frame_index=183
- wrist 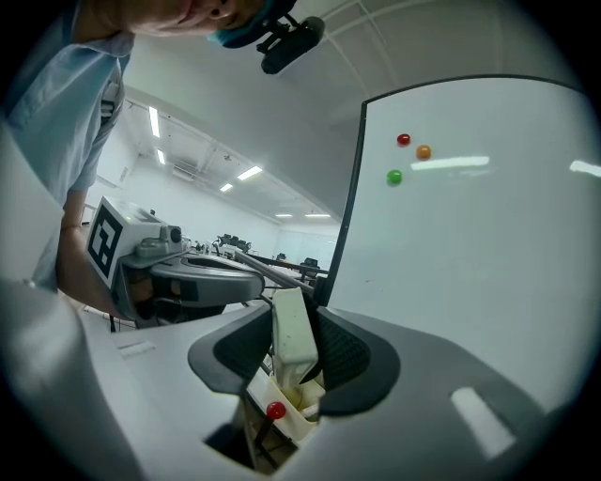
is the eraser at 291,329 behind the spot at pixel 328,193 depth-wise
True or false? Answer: false
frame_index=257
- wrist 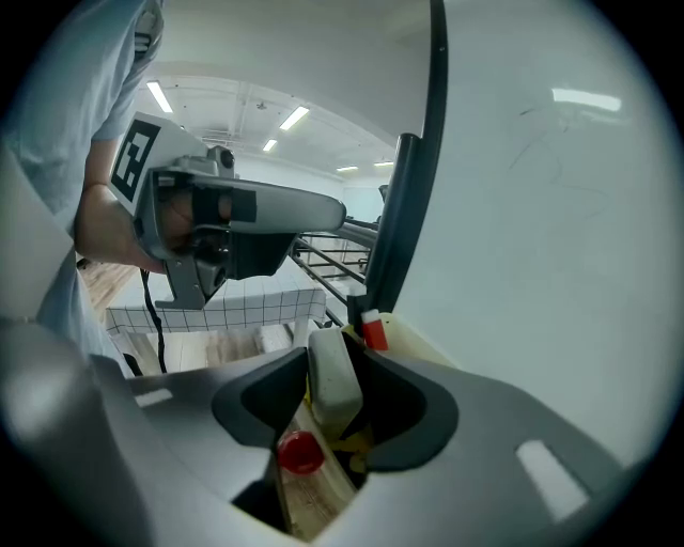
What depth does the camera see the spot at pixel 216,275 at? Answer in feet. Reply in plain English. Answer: Approximately 0.4 ft.
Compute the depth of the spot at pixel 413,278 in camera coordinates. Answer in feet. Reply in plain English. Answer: Approximately 0.5 ft.
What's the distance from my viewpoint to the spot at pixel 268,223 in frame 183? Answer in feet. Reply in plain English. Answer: Approximately 20.4 ft.
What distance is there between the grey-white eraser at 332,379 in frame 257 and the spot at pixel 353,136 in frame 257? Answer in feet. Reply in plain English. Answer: Close to 16.0 ft.
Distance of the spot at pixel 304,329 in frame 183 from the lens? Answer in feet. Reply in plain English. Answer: The depth is 0.3 ft.
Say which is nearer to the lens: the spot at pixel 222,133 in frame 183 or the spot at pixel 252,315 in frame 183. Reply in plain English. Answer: The spot at pixel 252,315 in frame 183 is closer to the camera.
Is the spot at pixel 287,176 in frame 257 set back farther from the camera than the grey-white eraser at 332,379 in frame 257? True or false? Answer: true
